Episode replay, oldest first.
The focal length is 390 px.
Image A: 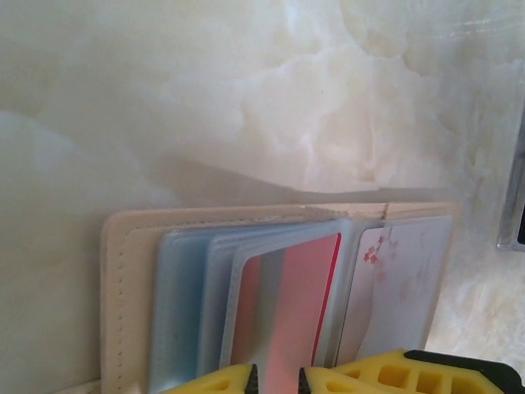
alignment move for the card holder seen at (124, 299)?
4 centimeters left and 2 centimeters up to line up with the card holder seen at (124, 299).
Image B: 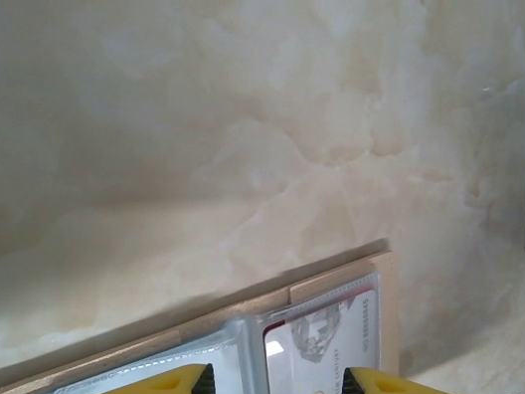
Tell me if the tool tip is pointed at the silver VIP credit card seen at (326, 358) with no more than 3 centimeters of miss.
no
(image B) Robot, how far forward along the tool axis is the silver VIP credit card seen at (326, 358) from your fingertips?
The silver VIP credit card seen at (326, 358): 5 centimeters.
